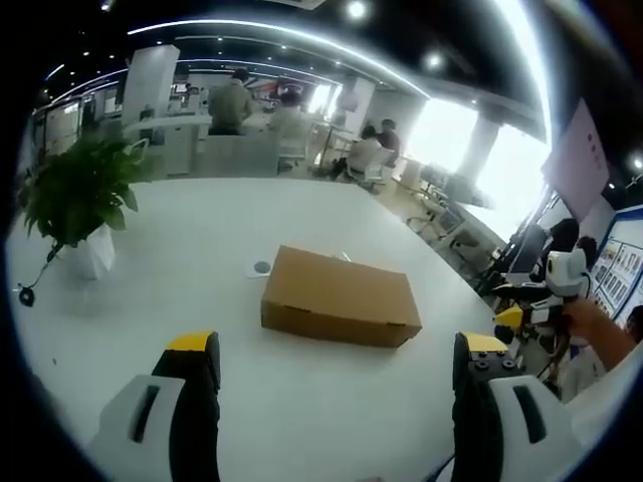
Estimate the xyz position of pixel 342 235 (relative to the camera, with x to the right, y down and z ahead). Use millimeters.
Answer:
(34, -29, 726)

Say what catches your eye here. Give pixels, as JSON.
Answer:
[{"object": "potted plant", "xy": [78, 191]}]

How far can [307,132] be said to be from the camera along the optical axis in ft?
7.83

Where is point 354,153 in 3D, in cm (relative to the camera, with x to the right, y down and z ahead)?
(34.7, -142.7, 312.7)

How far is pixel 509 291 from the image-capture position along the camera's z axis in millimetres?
298

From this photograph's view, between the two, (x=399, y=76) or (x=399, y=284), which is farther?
(x=399, y=76)

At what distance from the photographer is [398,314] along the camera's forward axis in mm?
375

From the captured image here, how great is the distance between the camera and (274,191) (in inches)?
33.95

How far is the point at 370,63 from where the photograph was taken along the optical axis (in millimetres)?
3389

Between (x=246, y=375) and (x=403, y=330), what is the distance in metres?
0.30

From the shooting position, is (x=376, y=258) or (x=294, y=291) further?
(x=376, y=258)

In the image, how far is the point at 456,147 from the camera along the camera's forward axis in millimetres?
3821

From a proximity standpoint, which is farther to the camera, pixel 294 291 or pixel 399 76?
pixel 399 76

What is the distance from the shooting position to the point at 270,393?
0.902ft

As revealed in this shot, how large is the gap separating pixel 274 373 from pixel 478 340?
33.1 centimetres

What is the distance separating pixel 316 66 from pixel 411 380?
19.529ft

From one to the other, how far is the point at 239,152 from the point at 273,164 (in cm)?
21.7

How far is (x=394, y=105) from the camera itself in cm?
471.6
